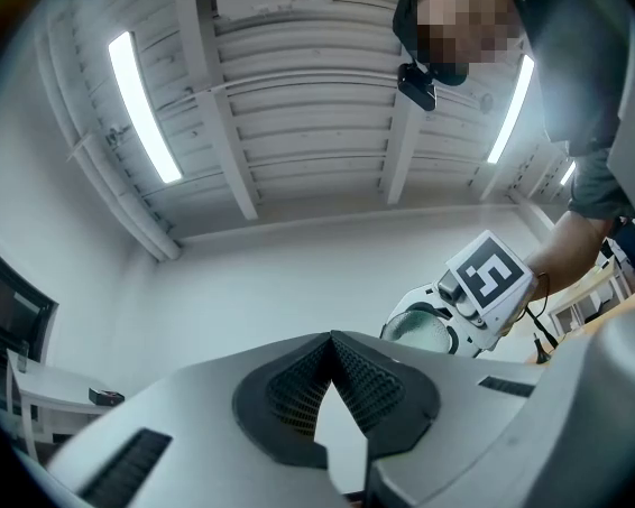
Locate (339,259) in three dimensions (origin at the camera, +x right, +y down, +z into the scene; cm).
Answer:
(21.1, 5.5, 162.5)

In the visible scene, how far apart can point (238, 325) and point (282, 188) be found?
4.877 feet

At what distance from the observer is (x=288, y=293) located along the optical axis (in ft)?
4.881

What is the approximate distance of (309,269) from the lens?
1595 millimetres

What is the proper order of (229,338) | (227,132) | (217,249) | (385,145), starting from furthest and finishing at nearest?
1. (217,249)
2. (385,145)
3. (229,338)
4. (227,132)

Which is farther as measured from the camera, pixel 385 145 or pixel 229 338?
pixel 385 145

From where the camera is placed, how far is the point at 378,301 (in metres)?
1.366

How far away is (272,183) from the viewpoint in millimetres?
1784

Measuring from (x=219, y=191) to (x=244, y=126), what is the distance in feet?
2.746

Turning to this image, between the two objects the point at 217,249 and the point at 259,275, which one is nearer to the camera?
the point at 259,275

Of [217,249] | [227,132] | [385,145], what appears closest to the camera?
[227,132]

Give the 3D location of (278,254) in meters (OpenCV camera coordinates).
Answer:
(-0.398, 0.001, 1.722)

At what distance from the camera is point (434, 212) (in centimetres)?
182.1

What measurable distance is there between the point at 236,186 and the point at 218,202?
65.6cm

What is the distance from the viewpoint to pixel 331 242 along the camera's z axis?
173.7 cm

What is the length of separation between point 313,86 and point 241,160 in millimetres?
933

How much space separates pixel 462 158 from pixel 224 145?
8.836ft

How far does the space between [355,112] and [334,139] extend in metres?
0.321

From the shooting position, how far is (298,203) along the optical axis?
1.952 meters

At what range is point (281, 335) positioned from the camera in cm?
129.5

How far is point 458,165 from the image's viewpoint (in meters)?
1.621

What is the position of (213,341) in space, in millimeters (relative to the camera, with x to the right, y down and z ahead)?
(-907, 765, 1283)
